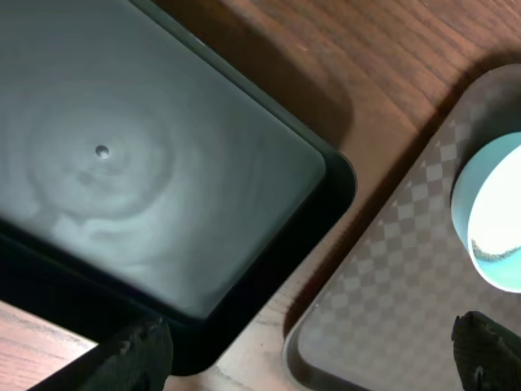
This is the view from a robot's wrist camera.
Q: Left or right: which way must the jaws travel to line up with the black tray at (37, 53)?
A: Left
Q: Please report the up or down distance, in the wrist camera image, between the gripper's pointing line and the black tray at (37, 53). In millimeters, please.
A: 45 millimeters up
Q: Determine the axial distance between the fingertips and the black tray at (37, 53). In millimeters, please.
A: Roughly 164 millimeters
